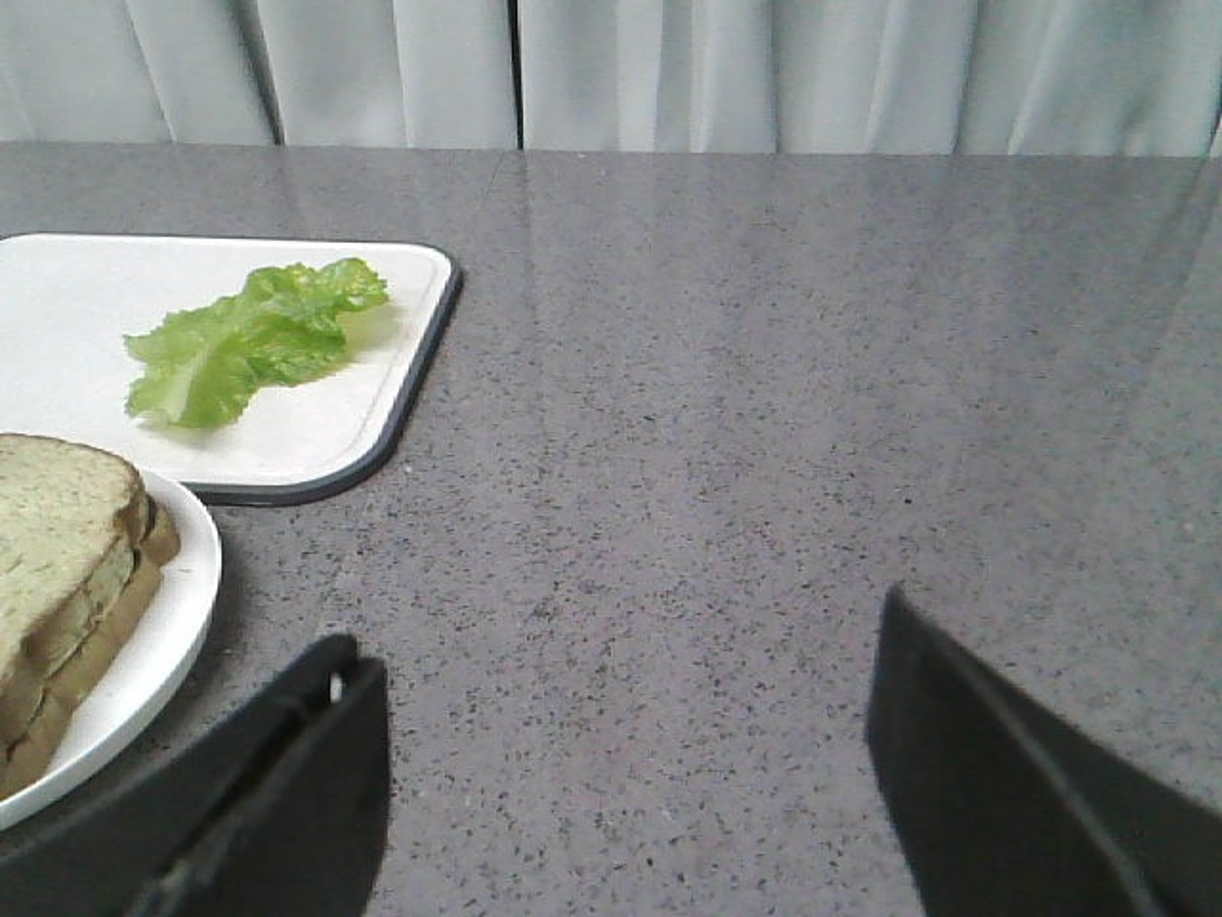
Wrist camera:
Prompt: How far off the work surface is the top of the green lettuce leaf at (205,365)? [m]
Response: About 0.033 m

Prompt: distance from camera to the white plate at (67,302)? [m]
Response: About 0.543 m

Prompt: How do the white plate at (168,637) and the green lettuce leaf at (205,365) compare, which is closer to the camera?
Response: The white plate

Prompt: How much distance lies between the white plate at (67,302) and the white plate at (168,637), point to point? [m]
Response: About 0.292 m

